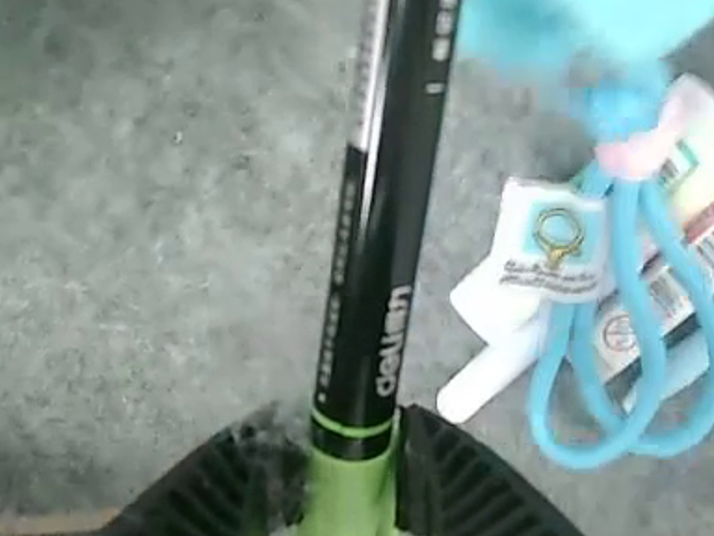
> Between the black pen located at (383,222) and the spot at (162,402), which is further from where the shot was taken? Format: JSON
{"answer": "spot at (162,402)"}
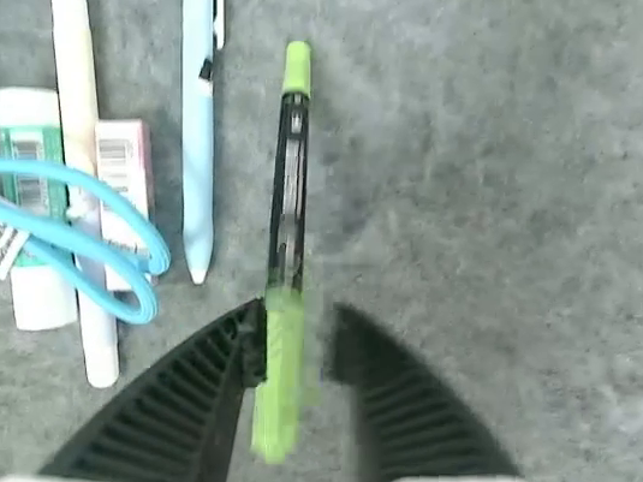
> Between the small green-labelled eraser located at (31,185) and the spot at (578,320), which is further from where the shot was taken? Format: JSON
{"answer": "spot at (578,320)"}
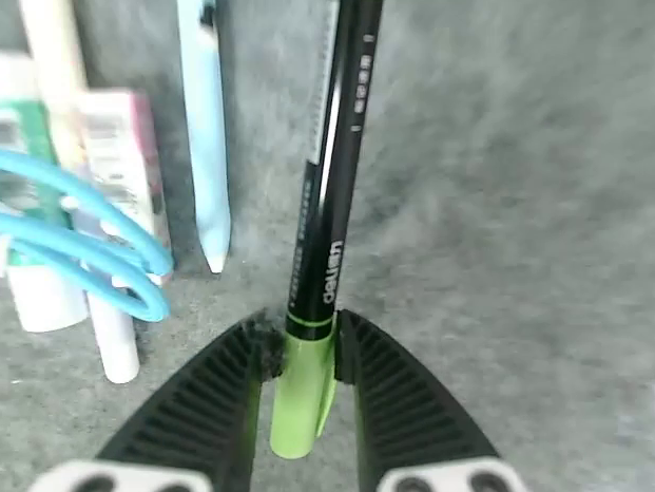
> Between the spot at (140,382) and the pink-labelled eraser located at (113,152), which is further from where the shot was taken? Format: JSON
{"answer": "spot at (140,382)"}
